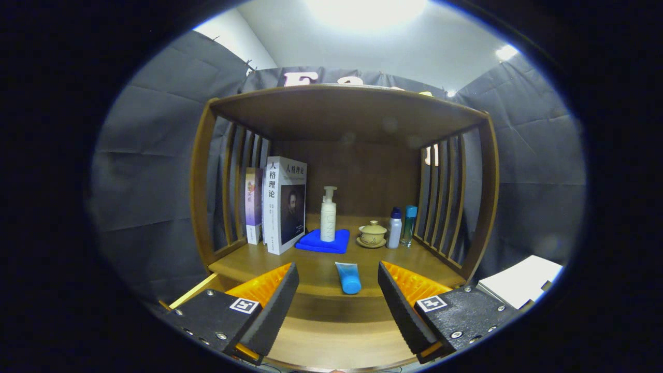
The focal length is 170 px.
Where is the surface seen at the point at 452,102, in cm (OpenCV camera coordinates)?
(20.8, -18.4, 20.3)

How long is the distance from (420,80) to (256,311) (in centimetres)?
186.6

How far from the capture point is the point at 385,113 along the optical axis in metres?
0.30

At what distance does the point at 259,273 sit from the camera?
277 millimetres

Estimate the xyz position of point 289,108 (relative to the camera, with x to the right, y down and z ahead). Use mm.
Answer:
(-91, -193, 290)

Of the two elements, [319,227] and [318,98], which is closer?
[318,98]

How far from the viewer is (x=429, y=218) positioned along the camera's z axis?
44.6 cm

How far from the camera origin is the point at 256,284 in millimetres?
96

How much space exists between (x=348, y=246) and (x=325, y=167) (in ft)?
1.01

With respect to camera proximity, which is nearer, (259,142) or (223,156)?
(259,142)

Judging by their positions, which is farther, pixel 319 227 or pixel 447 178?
pixel 319 227

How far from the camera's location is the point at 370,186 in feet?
1.88

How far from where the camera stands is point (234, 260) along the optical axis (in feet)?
1.01

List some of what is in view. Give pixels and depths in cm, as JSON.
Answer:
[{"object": "white pump bottle", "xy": [327, 215], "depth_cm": 47.4}, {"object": "wooden countertop", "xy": [244, 264], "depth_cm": 29.8}, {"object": "small blue plastic tube", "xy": [348, 277], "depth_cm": 25.6}, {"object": "folded blue cloth", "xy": [311, 241], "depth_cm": 43.7}, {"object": "wooden cabinet", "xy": [203, 207], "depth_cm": 24.9}]

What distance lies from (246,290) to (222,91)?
126.6cm

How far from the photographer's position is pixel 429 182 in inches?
19.57

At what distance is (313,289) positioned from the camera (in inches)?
9.83

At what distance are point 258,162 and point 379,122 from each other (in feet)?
1.20
